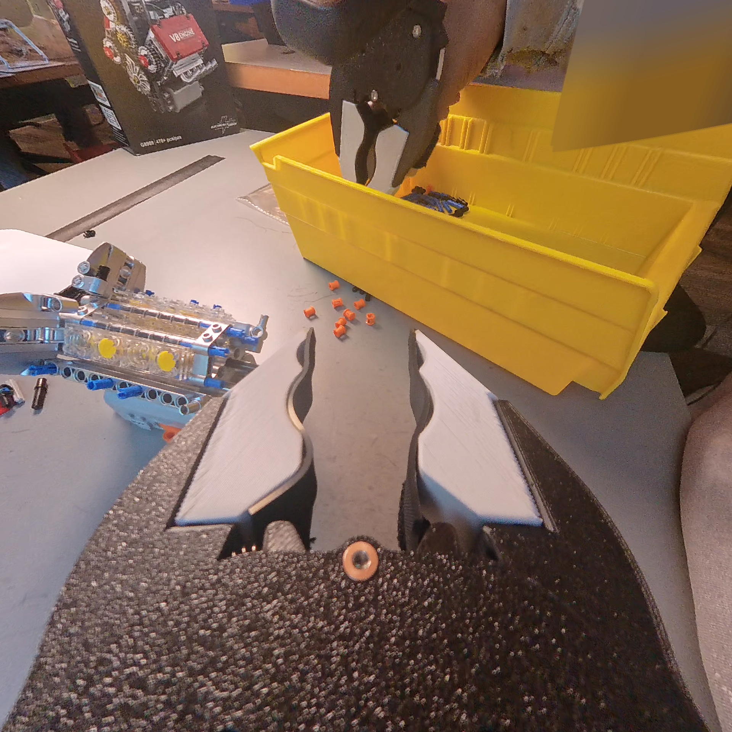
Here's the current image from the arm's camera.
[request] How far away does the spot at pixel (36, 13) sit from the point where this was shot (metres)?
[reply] approx. 1.222 m
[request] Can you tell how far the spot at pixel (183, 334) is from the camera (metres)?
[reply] approx. 0.159 m
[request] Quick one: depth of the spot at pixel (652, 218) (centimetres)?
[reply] approx. 25.3 cm
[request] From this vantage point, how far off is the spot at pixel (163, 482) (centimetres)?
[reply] approx. 6.9 cm
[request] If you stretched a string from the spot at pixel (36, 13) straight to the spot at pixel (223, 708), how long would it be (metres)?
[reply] approx. 2.271 m
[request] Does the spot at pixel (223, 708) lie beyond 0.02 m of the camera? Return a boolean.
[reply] true
